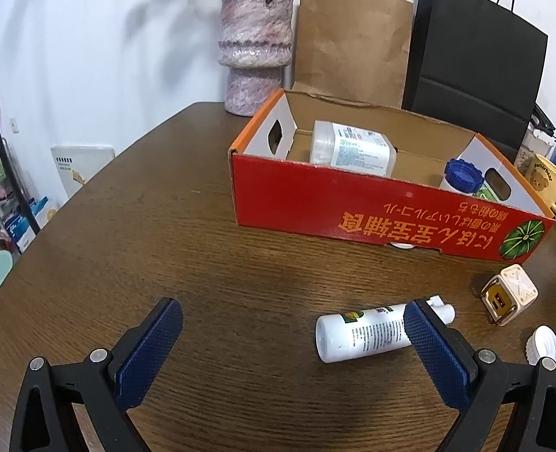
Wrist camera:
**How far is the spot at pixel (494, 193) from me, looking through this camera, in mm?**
258 millimeters

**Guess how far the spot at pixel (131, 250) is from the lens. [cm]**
19.8 centimeters

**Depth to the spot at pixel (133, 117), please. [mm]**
599 millimeters

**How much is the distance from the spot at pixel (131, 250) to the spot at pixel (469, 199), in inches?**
10.9 inches

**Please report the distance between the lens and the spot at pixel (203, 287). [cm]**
17.8 centimeters

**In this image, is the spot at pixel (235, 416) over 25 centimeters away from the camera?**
nope

